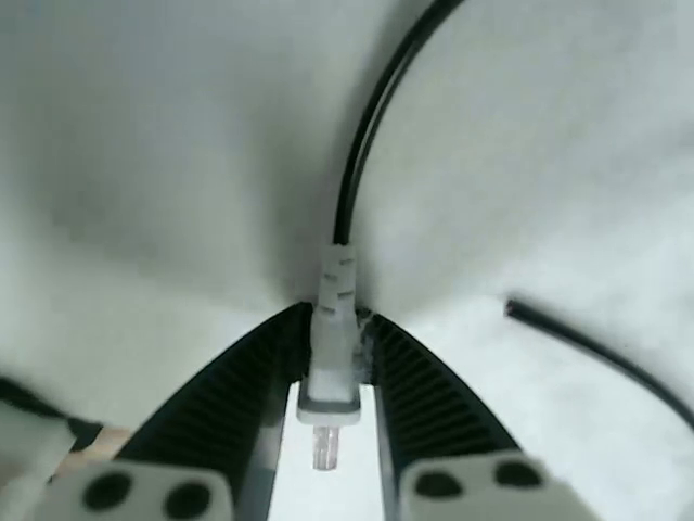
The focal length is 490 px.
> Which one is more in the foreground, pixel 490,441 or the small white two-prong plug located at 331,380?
Pixel 490,441
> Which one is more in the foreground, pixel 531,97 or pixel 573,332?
Pixel 531,97
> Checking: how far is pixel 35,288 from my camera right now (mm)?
121 millimeters
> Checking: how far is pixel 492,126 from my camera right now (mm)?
104 millimeters
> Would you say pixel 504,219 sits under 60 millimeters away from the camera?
Nope
